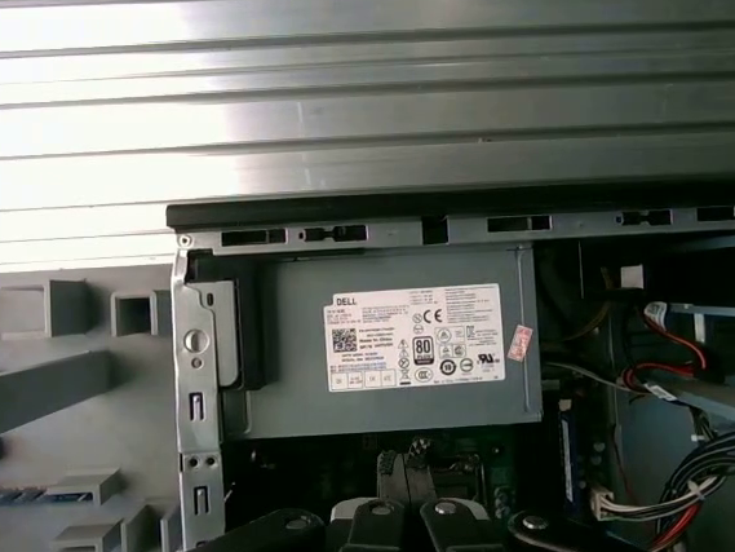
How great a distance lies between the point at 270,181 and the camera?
1.256 ft

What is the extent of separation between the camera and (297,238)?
0.704 ft

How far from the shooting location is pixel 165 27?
0.39 metres

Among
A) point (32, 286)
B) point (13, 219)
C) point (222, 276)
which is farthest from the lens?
point (13, 219)

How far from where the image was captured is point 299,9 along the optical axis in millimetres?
387

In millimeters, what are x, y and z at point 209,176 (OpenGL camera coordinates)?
(-118, 74, -383)

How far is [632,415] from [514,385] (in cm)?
20.6

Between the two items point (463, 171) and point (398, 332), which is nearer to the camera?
point (398, 332)

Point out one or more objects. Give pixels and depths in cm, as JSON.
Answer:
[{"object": "grey fixture", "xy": [38, 391], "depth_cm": 28.9}]

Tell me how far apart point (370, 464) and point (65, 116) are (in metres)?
0.34

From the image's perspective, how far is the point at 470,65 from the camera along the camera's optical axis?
0.39 meters

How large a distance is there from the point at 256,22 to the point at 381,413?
0.31 meters

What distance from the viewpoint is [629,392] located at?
0.37 meters

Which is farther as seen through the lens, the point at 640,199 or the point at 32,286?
the point at 32,286

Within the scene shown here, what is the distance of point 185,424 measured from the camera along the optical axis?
0.683 feet

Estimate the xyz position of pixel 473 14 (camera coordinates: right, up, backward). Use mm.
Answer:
(81, 200, -389)

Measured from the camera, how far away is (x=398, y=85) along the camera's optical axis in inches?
15.22

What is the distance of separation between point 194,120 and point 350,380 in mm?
259
